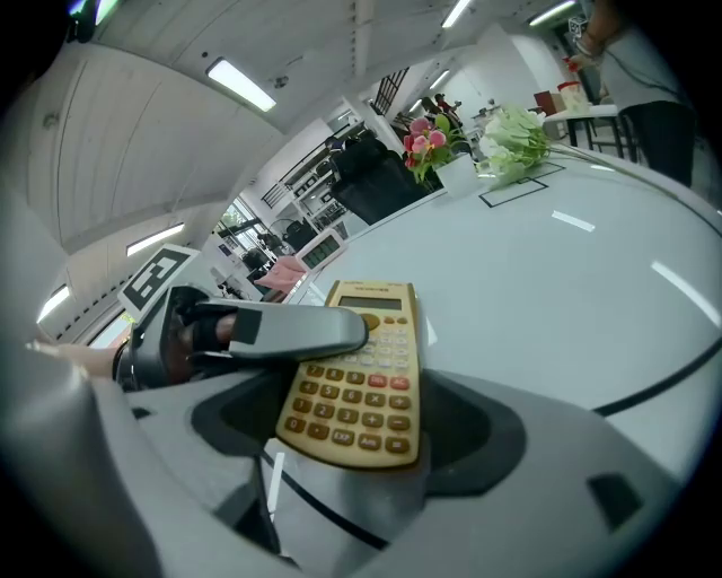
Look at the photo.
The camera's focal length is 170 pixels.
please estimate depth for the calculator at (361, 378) I'd say 86 mm.
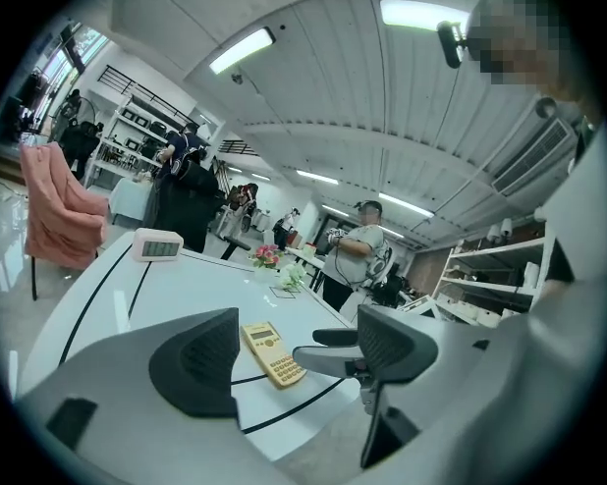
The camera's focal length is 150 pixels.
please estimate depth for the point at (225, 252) I'd say 1137 mm.
